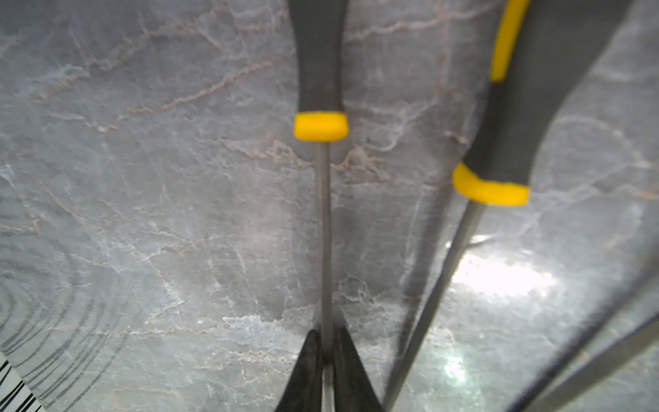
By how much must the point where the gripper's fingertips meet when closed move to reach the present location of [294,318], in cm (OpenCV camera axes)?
(-1.4, -0.8, 0.1)

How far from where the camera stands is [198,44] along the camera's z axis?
0.209ft

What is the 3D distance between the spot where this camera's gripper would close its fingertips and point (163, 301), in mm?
80

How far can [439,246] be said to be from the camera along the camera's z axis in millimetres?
71

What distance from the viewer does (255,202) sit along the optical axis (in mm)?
79

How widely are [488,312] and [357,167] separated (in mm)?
63

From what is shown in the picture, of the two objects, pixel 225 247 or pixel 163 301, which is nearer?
pixel 225 247

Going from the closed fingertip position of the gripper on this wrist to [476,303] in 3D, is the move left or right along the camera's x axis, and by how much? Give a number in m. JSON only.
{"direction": "right", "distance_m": 0.049}

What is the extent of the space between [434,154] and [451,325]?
0.058 meters

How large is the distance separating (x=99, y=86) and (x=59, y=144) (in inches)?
1.34

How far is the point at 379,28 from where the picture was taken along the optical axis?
0.177ft

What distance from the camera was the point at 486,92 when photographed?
0.054m

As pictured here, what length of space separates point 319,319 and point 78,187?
0.364ft

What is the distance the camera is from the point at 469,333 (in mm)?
81

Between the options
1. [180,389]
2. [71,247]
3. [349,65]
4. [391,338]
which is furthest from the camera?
[180,389]

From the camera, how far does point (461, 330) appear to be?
0.266 ft

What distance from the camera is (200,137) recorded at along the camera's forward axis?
0.074 meters

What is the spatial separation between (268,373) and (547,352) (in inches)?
4.49

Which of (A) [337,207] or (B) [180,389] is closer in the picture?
(A) [337,207]

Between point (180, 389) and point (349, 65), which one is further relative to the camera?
point (180, 389)

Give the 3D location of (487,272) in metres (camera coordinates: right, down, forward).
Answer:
(0.050, 0.018, 0.071)

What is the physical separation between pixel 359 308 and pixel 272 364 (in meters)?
0.057

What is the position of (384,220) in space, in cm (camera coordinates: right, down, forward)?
(1.8, 0.3, 7.2)

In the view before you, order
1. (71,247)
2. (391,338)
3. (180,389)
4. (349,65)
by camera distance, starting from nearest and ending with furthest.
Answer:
(349,65) → (391,338) → (71,247) → (180,389)

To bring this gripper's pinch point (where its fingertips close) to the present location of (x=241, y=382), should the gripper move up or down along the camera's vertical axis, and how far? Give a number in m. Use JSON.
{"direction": "down", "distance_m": 0.036}

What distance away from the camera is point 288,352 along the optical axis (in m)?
0.105

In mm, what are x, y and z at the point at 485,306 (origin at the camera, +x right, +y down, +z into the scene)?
(52, 30, 76)
